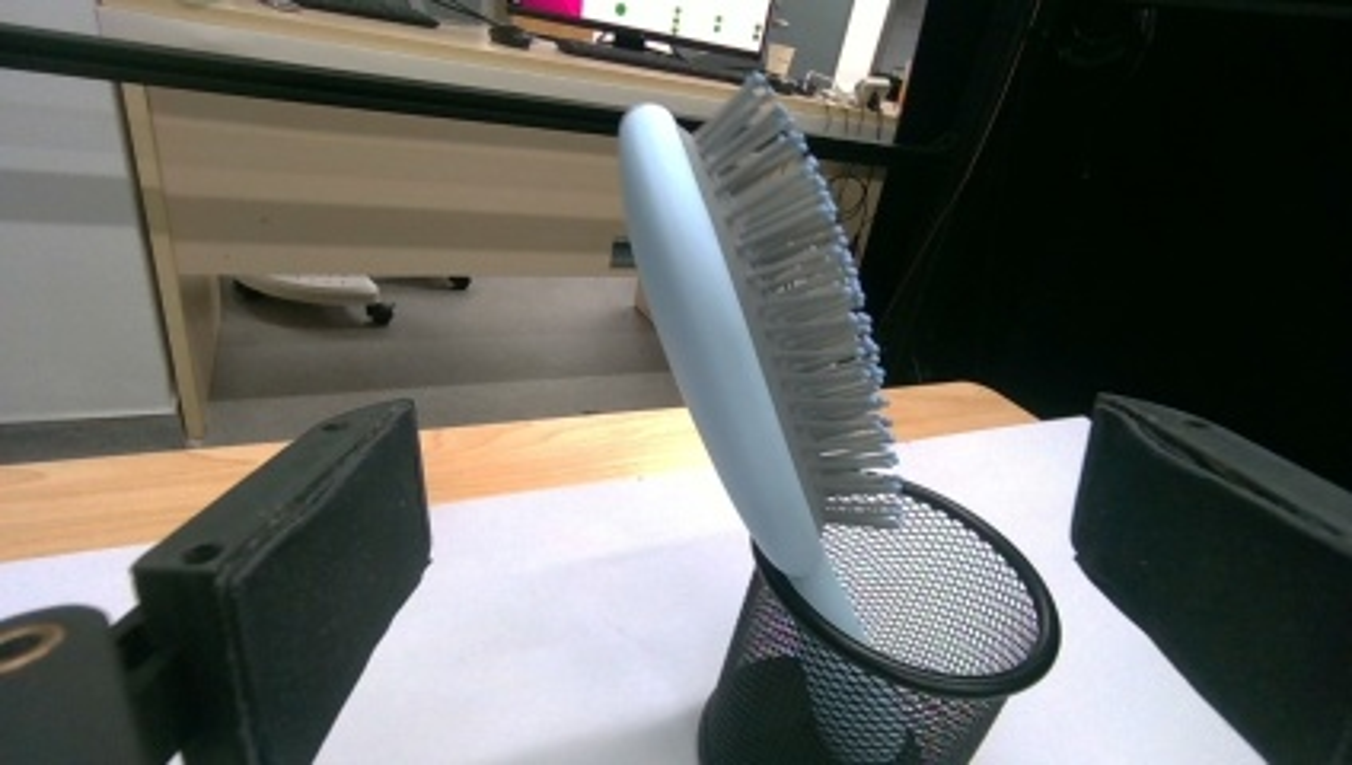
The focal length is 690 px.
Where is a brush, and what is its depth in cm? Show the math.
Location: (744, 259)
Endpoints: (682, 393), (868, 337)
Span in pixels = √((868 - 682)² + (393 - 337)²) = 194 px
True span ≈ 3.8 cm
Depth = focal length × true span / span in pixels = 690 × 3.8 / 194 = 13.5 cm
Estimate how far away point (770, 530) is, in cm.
15.0
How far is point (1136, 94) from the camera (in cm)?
123.4
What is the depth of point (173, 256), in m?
1.122
